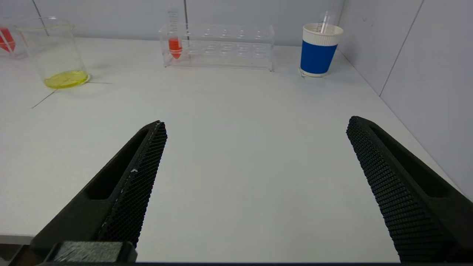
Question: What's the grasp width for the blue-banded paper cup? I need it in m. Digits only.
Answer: 0.063

